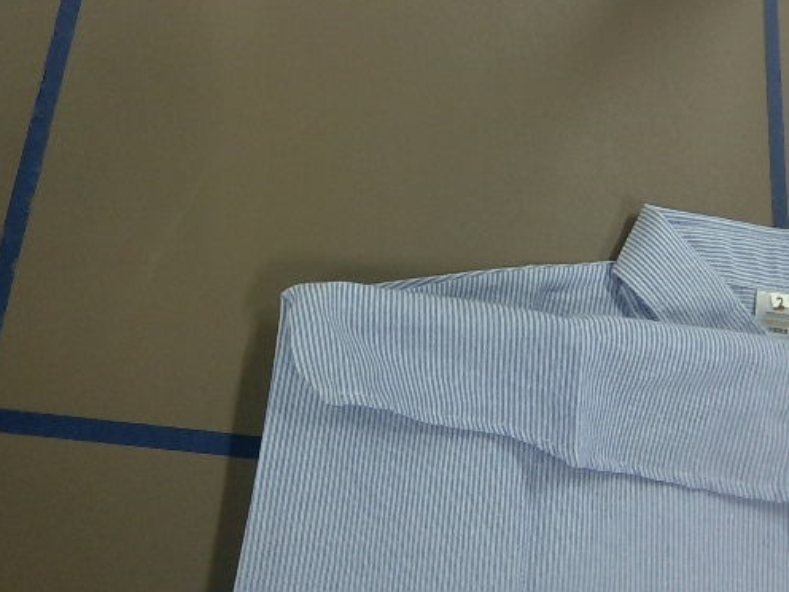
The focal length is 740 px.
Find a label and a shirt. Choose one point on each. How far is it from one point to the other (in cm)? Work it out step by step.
Label: at (778, 309), depth ≈ 39.4 cm
Shirt: at (590, 425), depth ≈ 35.2 cm
Gap in the image plane ≈ 12.3 cm
Depth gap = 39.4 - 35.2 = 4.2 cm
Straight-line distance = √(gap in the image plane² + depth gap²) = √(12.3² + 4.2²) = 13.0 cm
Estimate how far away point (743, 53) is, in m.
0.434
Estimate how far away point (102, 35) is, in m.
0.372
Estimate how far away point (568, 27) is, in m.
0.418
